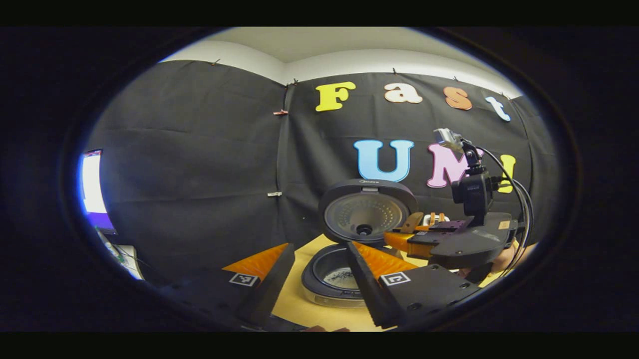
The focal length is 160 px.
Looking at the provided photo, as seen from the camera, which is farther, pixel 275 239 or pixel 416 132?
pixel 275 239

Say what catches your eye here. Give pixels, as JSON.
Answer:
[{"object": "rice cooker", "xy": [344, 279]}]

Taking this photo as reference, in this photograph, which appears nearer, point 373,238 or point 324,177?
point 373,238

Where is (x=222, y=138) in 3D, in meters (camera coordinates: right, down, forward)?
(-0.552, -0.277, 0.750)

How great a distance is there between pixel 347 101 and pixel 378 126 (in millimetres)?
277

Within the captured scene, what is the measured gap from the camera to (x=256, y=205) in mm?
973

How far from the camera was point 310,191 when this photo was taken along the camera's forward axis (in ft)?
3.495

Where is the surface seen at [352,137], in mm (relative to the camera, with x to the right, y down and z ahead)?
(194, -298, 900)

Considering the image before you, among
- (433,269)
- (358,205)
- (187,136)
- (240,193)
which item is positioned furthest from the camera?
(240,193)

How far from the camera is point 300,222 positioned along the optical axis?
1.119 metres

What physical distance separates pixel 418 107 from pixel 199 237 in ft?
4.840

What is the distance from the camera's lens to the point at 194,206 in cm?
63.5

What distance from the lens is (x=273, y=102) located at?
1.023 metres

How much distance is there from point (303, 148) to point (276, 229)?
693 millimetres

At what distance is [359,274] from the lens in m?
0.095

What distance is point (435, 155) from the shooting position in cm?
69.7

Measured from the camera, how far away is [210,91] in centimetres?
61.7

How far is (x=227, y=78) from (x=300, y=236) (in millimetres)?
1370
